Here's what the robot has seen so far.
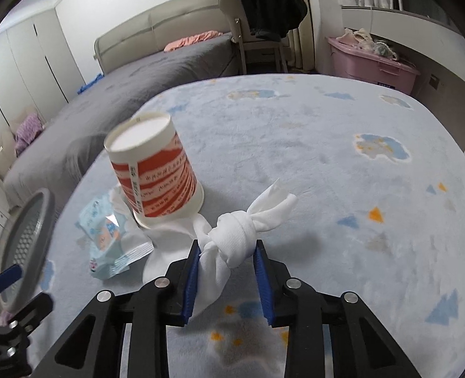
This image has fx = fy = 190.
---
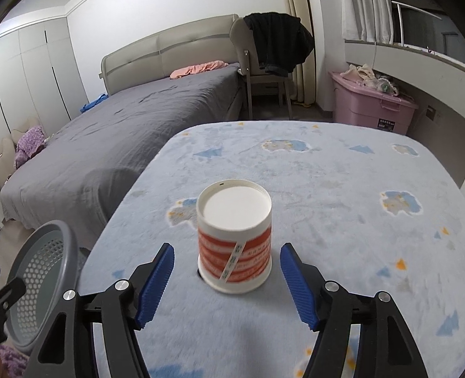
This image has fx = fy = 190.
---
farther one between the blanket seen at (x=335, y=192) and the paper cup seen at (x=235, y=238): the blanket
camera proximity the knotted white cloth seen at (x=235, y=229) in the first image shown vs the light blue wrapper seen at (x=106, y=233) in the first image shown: the knotted white cloth
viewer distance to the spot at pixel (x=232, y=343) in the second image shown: 0.123 meters
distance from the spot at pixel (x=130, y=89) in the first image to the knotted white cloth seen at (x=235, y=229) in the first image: 0.565 meters
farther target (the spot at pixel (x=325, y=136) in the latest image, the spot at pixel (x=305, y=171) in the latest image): the spot at pixel (x=325, y=136) in the latest image
